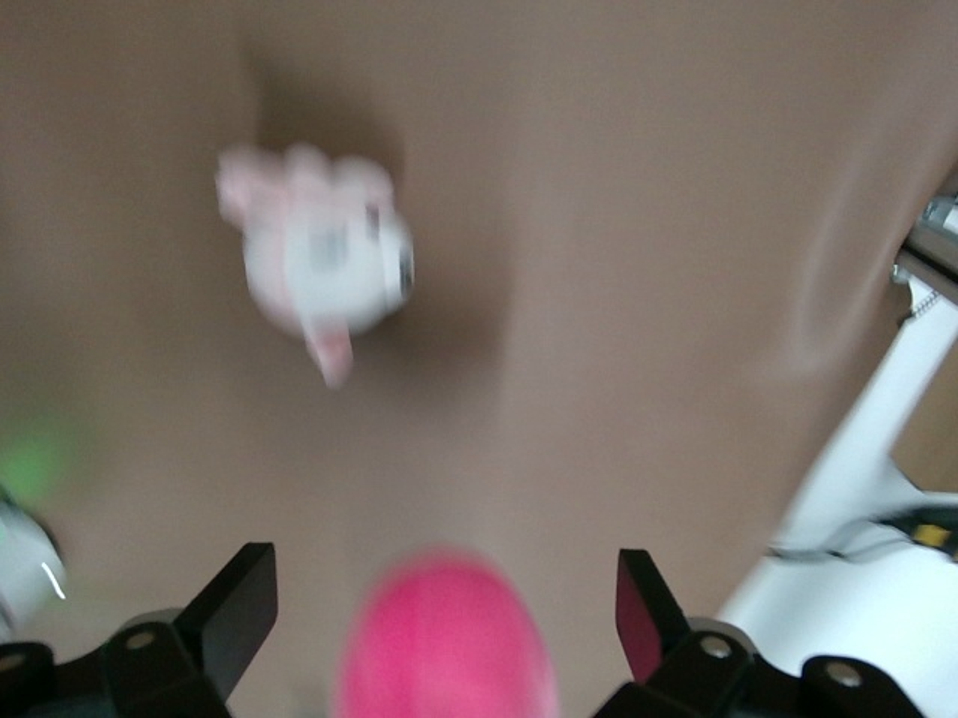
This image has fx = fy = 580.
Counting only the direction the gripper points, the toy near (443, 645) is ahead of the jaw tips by 12.0 centimeters.
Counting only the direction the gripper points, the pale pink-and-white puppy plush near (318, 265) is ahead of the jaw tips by 24.3 centimeters.
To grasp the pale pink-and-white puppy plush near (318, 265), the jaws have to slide left.
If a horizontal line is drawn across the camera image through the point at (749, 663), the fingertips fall above it.
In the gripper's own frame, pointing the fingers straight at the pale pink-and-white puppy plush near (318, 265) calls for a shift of 10.3 centimeters left and 11.0 centimeters up.
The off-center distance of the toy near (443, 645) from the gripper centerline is 1.0 centimeters left.
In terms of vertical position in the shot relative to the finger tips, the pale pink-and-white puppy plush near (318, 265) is further up.
